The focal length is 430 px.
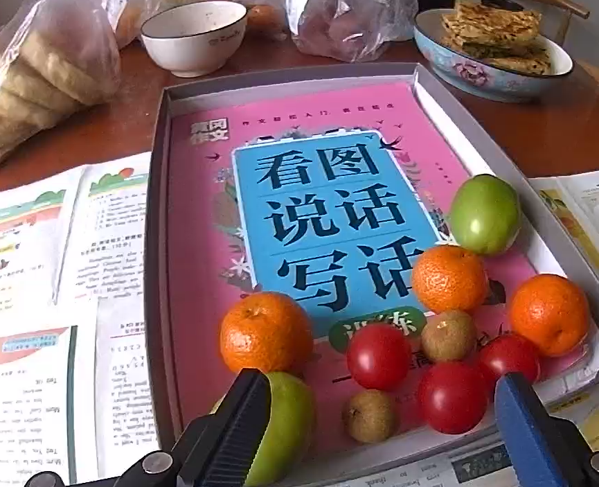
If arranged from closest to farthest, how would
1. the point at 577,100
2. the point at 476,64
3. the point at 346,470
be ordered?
1. the point at 346,470
2. the point at 476,64
3. the point at 577,100

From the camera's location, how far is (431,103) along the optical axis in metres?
0.339

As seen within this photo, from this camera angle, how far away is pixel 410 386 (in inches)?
7.38

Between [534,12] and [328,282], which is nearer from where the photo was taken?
[328,282]

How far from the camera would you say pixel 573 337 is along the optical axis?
16.8 cm

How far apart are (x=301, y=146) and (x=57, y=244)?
19.2 centimetres

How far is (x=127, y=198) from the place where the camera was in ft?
0.970

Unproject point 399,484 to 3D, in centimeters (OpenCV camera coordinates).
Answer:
(4.0, 10.7, 16.5)

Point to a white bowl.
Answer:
(192,37)

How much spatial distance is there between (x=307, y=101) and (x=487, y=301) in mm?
224

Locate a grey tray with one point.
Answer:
(156,208)

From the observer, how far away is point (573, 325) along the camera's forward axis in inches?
6.58

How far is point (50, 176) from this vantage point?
32.1cm

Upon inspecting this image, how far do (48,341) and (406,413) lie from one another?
0.672 feet

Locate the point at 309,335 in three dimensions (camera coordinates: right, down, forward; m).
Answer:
(0.004, 0.040, 0.183)

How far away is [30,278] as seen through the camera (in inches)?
9.87

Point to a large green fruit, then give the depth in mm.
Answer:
(484, 213), 216 mm

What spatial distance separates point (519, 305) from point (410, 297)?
0.059 meters

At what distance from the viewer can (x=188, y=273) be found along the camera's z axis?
0.771 feet

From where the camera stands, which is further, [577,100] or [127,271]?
[577,100]
